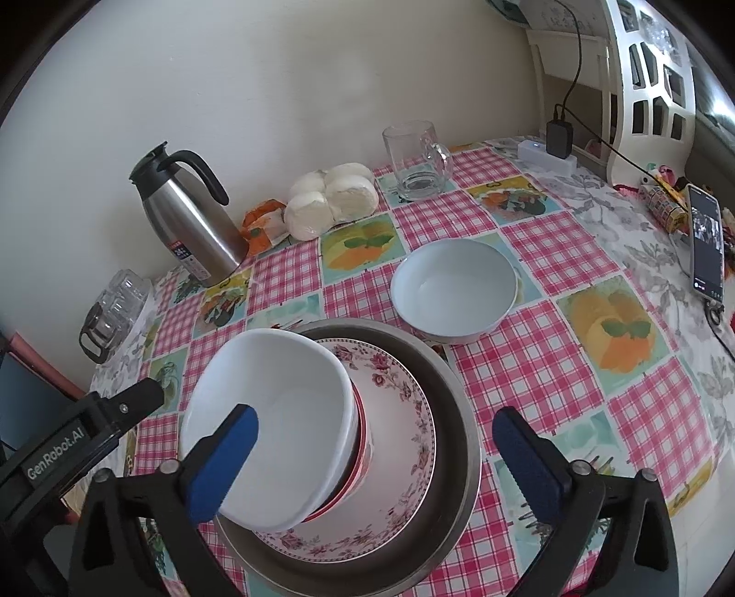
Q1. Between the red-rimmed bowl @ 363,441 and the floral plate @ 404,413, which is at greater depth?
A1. floral plate

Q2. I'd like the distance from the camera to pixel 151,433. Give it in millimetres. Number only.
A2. 315

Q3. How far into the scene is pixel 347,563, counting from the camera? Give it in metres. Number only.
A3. 0.139

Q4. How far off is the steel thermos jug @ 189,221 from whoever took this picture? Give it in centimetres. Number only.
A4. 37.2

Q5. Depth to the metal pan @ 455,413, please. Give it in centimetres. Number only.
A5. 17.1

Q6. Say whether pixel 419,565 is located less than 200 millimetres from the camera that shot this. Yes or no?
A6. Yes.

